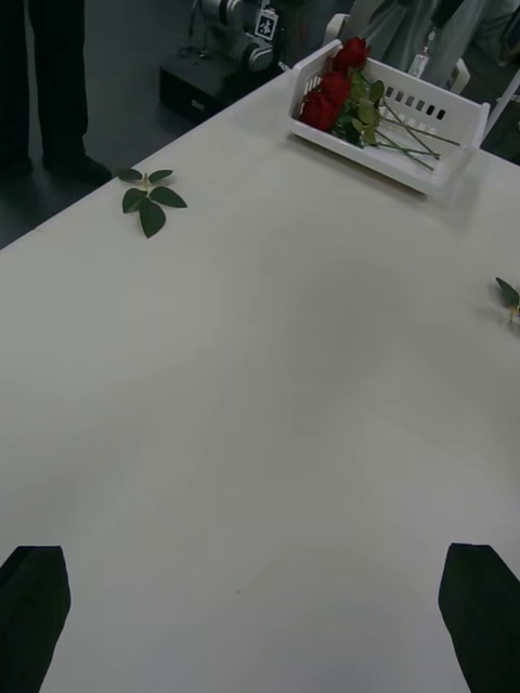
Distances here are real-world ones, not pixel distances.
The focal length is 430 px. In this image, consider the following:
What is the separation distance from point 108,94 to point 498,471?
2621 mm

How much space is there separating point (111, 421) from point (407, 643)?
1.097ft

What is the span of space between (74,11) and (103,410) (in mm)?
1646

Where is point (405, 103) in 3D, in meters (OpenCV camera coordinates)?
(0.329, -0.542, 0.934)

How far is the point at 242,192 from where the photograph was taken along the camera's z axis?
0.71 metres

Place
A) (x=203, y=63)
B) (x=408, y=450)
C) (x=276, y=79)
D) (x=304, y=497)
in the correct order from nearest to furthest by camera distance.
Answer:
(x=304, y=497) → (x=408, y=450) → (x=276, y=79) → (x=203, y=63)

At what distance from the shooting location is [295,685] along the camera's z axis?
0.33 metres

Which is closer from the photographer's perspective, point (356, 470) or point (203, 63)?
point (356, 470)

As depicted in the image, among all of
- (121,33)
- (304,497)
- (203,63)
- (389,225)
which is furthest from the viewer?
(121,33)

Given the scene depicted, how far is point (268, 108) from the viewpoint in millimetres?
916

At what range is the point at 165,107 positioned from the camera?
92.66 inches

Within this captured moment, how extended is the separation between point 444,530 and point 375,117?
0.81 metres

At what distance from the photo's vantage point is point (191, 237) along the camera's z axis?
0.61 meters

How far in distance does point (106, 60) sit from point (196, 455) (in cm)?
293.9

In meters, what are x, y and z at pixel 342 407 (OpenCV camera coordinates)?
(0.099, 0.071, 0.492)

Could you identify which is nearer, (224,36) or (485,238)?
(485,238)

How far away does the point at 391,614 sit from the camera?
37.1cm

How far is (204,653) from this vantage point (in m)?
0.33

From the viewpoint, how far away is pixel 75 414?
1.378 ft

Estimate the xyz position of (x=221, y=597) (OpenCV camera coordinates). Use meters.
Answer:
(-0.030, 0.209, 0.352)

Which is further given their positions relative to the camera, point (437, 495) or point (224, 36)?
point (224, 36)

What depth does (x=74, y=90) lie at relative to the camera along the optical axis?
1.59 metres

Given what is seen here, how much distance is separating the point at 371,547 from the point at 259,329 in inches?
10.73
